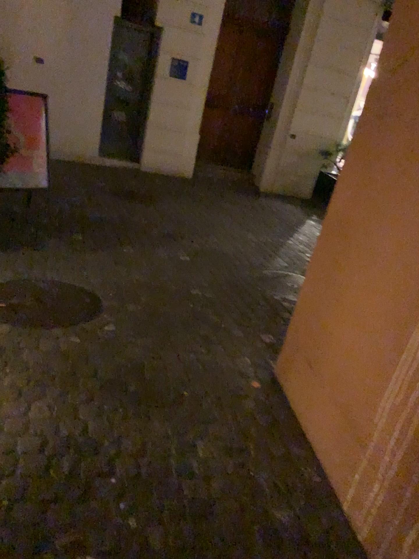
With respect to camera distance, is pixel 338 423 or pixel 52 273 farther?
pixel 52 273

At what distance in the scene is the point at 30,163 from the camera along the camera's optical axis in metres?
4.08

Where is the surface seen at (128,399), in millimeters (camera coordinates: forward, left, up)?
(2113, 364, -573)

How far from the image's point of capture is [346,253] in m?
2.01

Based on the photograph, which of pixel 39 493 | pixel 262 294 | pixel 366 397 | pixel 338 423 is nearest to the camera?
pixel 39 493

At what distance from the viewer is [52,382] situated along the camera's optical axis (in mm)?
2111

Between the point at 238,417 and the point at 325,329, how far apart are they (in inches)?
22.6

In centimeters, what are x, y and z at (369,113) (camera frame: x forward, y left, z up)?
(199, -69, 68)

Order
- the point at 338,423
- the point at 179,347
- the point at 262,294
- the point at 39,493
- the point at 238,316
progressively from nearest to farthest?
the point at 39,493 → the point at 338,423 → the point at 179,347 → the point at 238,316 → the point at 262,294

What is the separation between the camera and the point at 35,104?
11.3ft

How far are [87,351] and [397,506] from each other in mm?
1572

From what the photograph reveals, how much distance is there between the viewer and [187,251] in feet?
14.3

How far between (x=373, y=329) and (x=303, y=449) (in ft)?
2.23

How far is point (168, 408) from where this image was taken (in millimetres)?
2123

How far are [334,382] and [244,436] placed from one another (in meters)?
0.46

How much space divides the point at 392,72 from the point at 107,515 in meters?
1.96

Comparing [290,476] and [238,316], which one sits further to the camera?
[238,316]

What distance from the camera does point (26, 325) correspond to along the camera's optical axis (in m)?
2.53

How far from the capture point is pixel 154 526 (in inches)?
61.1

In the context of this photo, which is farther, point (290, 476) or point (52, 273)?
point (52, 273)

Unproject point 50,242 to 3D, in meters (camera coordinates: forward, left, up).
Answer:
(3.87, 1.32, 0.26)

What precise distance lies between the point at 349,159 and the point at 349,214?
26cm

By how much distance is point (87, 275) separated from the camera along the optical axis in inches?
132
